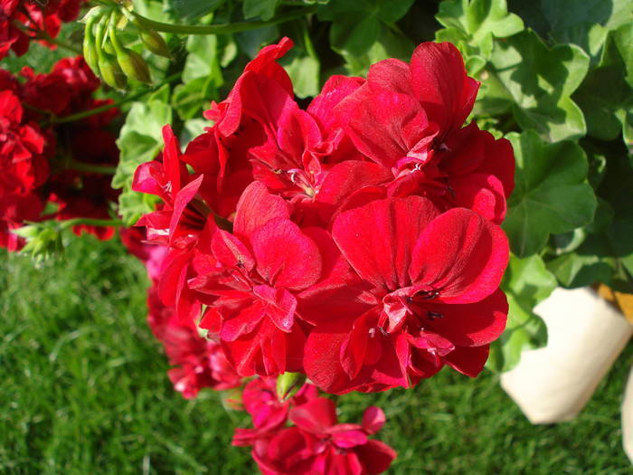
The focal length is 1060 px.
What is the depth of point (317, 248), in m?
0.26
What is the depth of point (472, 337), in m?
0.27
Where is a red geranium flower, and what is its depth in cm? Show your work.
Pixel: (412, 296)
Edges: (333, 392), (477, 216)
Span in pixels = √((477 − 333)² + (392 − 216)²) = 227 px
Actual span ≈ 5.6 cm
Distance from the camera = focal length × actual span / span in pixels = 1060 × 5.6 / 227 = 26.1 cm
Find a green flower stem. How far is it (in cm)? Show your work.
Pixel: (218, 26)
Edges: (126, 14), (314, 10)
Span in pixels = √((314 − 126)² + (14 − 10)²) = 188 px
Actual span ≈ 5.7 cm
Distance from the camera = focal length × actual span / span in pixels = 1060 × 5.7 / 188 = 32.1 cm
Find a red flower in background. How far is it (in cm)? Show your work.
Pixel: (179, 334)
Edges: (125, 229), (212, 388)
Span in pixels = √((212 − 125)² + (388 − 229)²) = 181 px
Actual span ≈ 6.9 cm
Distance from the camera = focal length × actual span / span in pixels = 1060 × 6.9 / 181 = 40.4 cm
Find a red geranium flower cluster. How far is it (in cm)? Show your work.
Pixel: (340, 223)
Edges: (141, 223), (499, 227)
Span in pixels = √((499 − 141)² + (227 − 223)²) = 358 px
Actual span ≈ 8.9 cm
Distance from the camera = focal length × actual span / span in pixels = 1060 × 8.9 / 358 = 26.4 cm
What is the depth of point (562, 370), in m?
0.45
